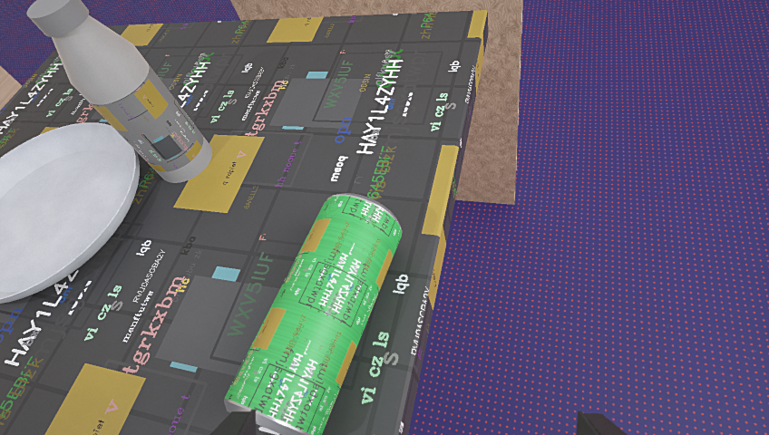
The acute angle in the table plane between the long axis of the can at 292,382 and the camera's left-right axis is 69°.
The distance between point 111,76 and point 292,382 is 233 mm.
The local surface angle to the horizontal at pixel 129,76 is 90°.
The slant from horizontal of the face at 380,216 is 45°.
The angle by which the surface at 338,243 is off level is 11°.
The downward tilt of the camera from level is 54°.
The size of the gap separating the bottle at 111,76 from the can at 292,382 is 145 mm.
